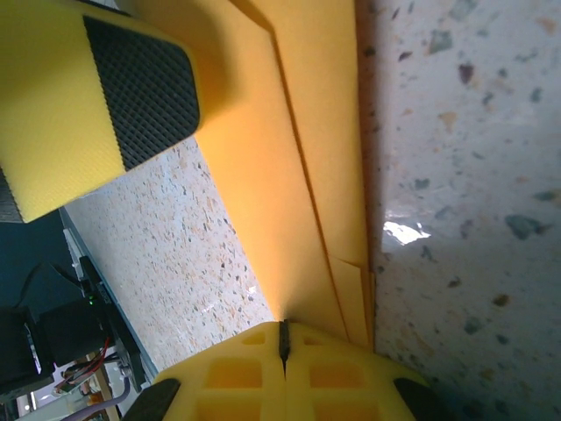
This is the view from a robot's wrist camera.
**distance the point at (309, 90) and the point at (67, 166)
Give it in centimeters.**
5.4

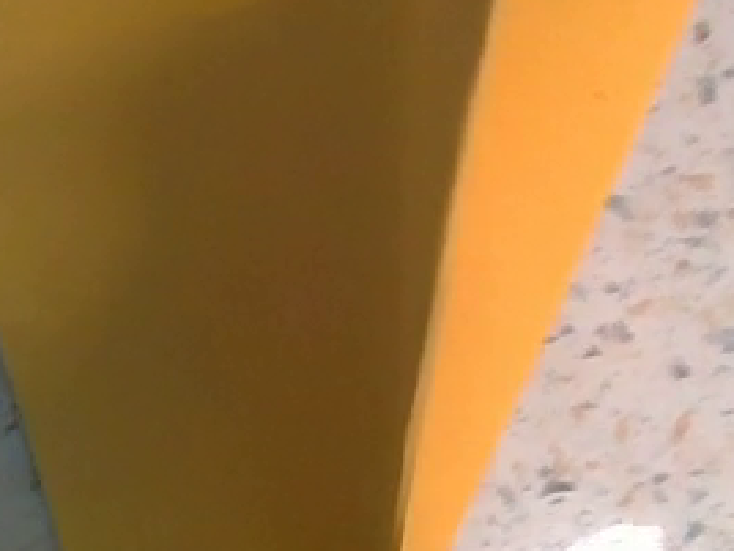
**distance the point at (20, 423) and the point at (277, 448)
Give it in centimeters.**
2.5

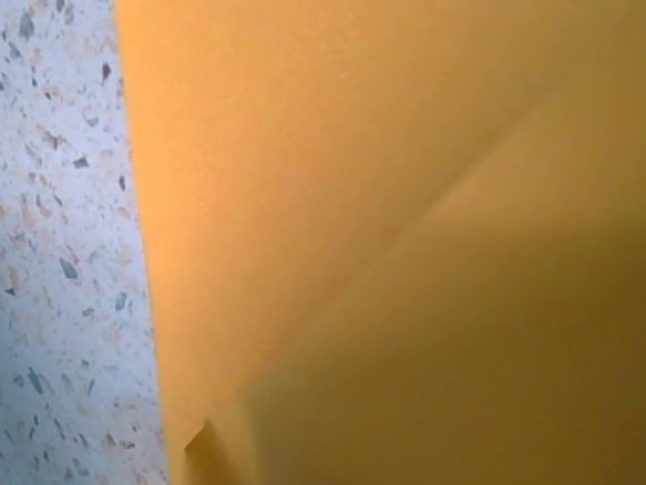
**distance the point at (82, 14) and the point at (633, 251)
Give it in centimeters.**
7.3

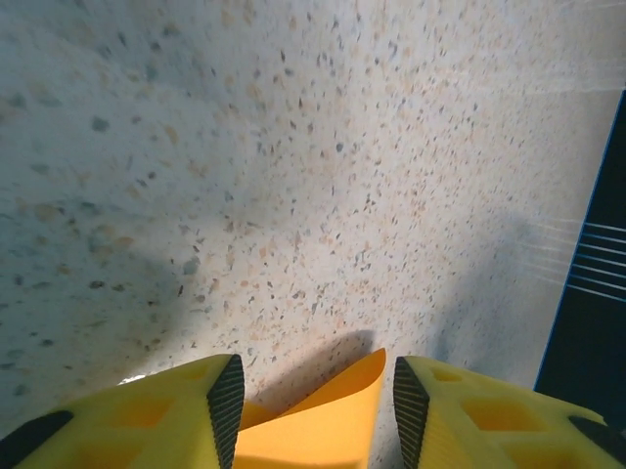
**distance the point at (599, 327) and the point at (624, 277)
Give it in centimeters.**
9.1

